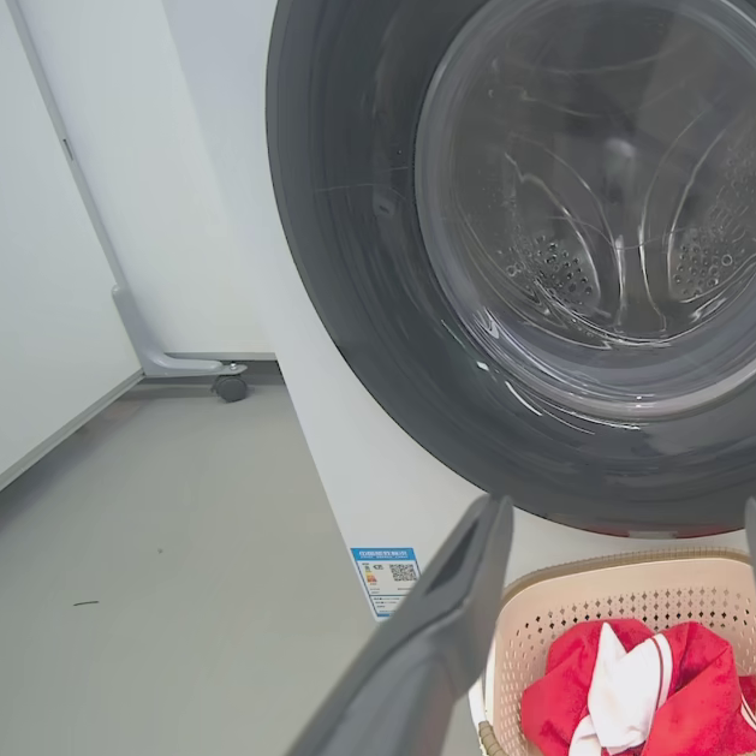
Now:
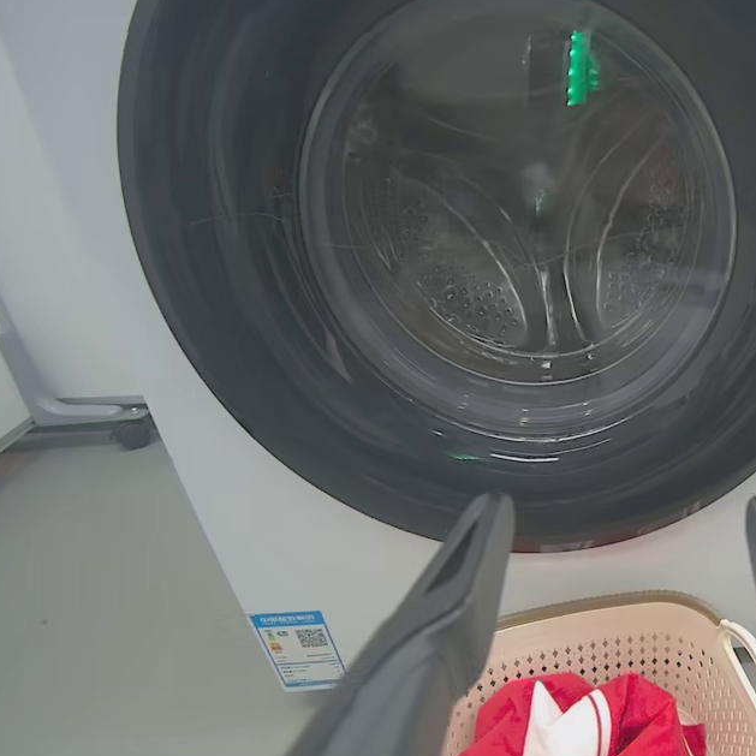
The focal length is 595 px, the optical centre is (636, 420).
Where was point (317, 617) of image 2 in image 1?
[409, 553]
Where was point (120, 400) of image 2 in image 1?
[222, 356]
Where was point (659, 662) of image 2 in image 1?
[716, 615]
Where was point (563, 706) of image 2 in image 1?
[627, 646]
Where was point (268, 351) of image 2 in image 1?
[380, 309]
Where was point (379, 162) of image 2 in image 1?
[481, 138]
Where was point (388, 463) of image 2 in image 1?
[480, 415]
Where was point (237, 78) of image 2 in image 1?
[364, 61]
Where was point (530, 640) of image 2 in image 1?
[599, 585]
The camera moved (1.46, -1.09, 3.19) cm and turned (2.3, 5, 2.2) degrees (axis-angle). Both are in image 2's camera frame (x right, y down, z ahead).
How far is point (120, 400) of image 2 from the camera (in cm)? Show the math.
Match in image 1: (222, 356)
Lens distortion: too large to triangulate
Estimated depth ≈ 99.1 cm
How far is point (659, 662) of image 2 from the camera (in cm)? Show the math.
Match in image 1: (716, 615)
Lens distortion: small
With the camera's turn undone = (716, 615) rotated by (-2.3, -5, -2.2) degrees = (672, 638)
Shift in y = 638 - 662 = -24 px
Pixels from centre = 638 - 420 = 218 px
Depth = (focal length × move down - pixels from centre × move ahead) / shift = (595 × (-1.09) - 218 × 3.19) / (-24) = (-648.55 - 695.42) / (-24) = -1343.97 / (-24) = 56.0 cm
